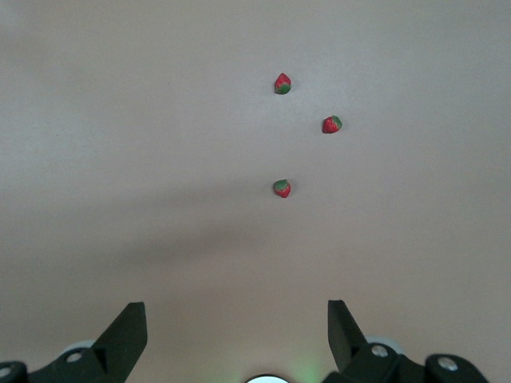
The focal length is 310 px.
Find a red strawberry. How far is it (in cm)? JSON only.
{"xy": [283, 84], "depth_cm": 57.0}
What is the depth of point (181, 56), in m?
0.583
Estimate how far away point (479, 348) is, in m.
0.697
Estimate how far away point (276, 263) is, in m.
0.663
